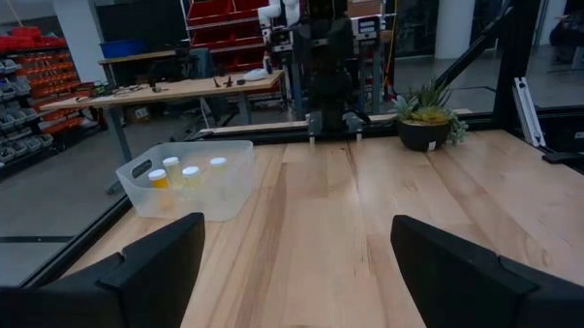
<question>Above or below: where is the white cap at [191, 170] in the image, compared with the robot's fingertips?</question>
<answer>Above</answer>
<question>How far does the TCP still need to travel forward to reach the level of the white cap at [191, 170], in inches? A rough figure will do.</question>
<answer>About 14 inches</answer>
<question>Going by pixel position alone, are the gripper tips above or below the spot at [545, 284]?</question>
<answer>Above</answer>
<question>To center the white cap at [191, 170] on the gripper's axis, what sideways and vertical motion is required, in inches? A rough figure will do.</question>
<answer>6 inches to the left, 4 inches down</answer>
